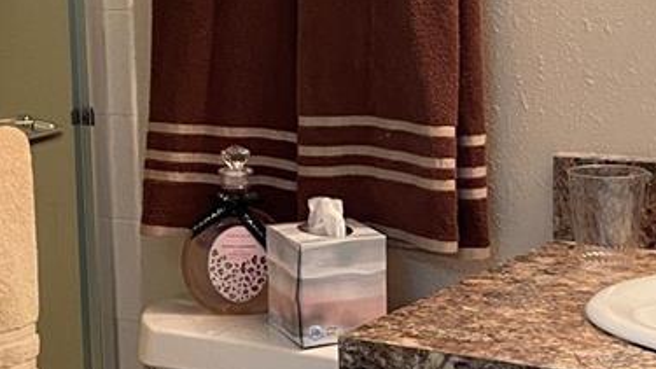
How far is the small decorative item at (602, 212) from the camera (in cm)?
182.6
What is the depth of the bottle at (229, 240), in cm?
207.5
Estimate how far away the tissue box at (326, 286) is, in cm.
197.0
